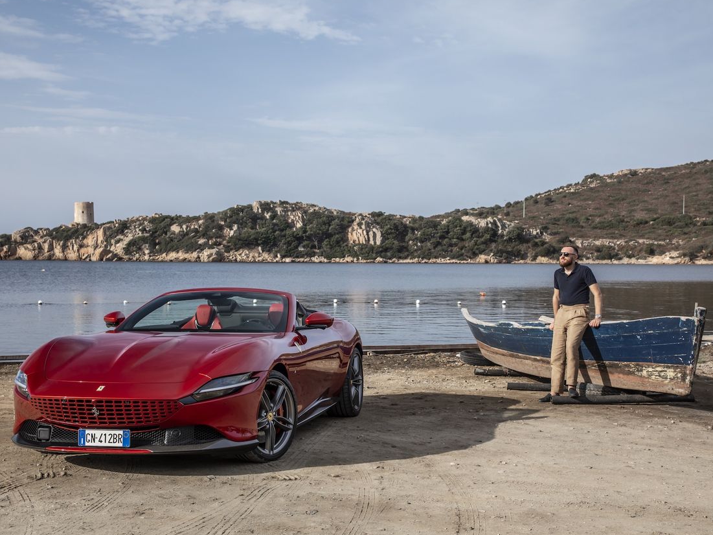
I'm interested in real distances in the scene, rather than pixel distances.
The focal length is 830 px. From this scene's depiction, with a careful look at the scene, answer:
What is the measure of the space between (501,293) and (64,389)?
52.0 m

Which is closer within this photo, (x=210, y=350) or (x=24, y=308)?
(x=210, y=350)

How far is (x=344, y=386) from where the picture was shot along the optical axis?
9238 mm

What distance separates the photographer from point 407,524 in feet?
17.7

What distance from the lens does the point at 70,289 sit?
6386 centimetres

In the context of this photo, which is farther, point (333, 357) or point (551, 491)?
point (333, 357)

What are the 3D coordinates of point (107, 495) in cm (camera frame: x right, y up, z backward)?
(-179, -164, -592)

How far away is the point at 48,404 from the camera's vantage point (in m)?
6.47

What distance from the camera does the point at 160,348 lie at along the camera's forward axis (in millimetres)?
6889

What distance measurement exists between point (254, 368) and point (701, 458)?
13.6 ft

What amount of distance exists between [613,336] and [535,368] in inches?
67.5

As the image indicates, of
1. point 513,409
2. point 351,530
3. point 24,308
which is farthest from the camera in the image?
point 24,308

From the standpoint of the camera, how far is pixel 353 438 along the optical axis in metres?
8.26

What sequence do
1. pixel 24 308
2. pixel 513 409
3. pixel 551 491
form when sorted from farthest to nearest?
pixel 24 308 > pixel 513 409 > pixel 551 491

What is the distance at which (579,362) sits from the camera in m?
11.2

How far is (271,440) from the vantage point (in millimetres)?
7009

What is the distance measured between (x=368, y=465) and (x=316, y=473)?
0.55 m

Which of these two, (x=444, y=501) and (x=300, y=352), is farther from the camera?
(x=300, y=352)

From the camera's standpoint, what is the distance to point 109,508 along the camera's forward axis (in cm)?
561

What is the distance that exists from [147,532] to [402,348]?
42.1ft

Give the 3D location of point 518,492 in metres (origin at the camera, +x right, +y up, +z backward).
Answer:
(1.21, -1.69, -6.21)

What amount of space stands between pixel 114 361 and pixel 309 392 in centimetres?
211

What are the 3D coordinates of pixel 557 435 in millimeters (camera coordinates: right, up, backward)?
(2078, -1735, -8566)
